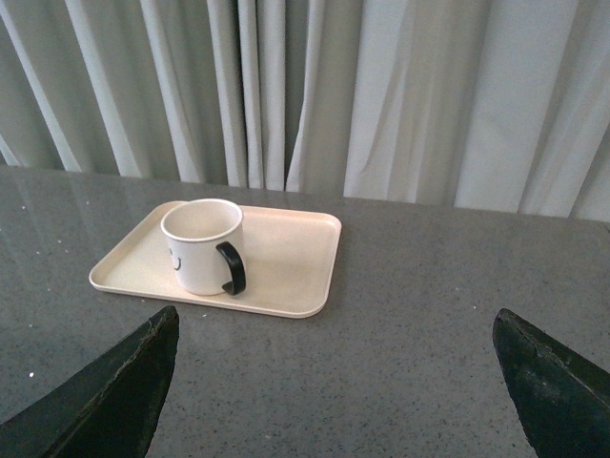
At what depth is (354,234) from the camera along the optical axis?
1.879ft

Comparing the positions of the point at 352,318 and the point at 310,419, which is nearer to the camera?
the point at 310,419

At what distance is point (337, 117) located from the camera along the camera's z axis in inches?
24.34

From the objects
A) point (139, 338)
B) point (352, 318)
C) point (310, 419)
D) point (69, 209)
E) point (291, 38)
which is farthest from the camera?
point (69, 209)

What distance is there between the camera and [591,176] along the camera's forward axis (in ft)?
1.862

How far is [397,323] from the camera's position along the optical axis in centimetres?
41.5

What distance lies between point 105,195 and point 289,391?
20.94 inches

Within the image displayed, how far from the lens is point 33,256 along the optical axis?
1.722 ft

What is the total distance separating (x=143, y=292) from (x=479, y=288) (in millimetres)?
408

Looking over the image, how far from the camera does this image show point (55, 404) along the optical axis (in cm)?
6.4

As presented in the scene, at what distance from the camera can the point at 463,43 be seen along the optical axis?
1.715 feet

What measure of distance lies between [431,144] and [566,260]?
253mm

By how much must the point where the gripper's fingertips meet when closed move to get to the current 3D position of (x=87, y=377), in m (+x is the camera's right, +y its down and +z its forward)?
(-0.049, 0.005, -0.029)

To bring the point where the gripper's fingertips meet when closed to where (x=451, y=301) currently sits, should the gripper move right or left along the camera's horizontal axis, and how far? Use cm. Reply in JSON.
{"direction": "right", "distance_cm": 16.4}

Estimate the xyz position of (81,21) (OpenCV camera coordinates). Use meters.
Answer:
(-0.347, -0.329, 0.583)

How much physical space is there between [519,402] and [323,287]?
0.382 m

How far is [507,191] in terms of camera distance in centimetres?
59.5

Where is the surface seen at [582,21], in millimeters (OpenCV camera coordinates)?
(340, -260, 461)

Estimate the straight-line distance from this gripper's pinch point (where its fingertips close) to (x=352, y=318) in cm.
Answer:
33.4

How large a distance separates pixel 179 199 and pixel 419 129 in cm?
41.9

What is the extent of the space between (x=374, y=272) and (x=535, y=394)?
1.351 feet

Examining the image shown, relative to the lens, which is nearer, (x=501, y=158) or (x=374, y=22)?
(x=374, y=22)

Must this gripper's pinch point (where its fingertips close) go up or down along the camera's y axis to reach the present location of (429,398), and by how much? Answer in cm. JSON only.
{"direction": "down", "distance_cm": 12.6}

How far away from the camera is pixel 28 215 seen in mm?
620

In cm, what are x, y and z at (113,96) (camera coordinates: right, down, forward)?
(-32.9, -23.5, 64.7)

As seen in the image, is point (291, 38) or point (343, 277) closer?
point (343, 277)

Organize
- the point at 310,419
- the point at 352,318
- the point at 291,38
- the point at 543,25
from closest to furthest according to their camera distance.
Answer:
1. the point at 310,419
2. the point at 352,318
3. the point at 543,25
4. the point at 291,38
